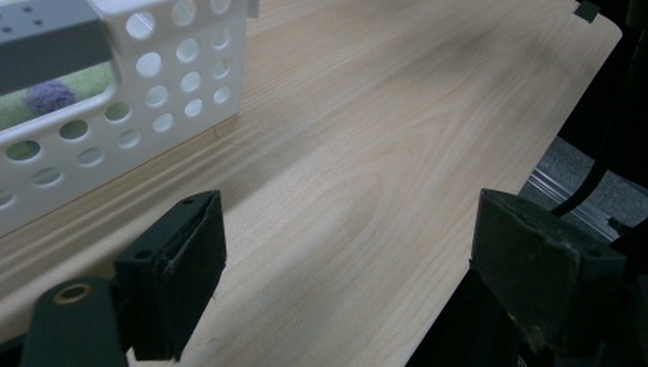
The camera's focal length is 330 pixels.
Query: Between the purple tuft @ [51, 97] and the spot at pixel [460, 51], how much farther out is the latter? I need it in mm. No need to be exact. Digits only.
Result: 147
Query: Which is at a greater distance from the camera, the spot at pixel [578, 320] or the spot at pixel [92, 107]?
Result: spot at pixel [92, 107]
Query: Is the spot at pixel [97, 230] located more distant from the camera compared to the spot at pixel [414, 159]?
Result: nope
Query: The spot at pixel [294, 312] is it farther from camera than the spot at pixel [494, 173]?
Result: nope
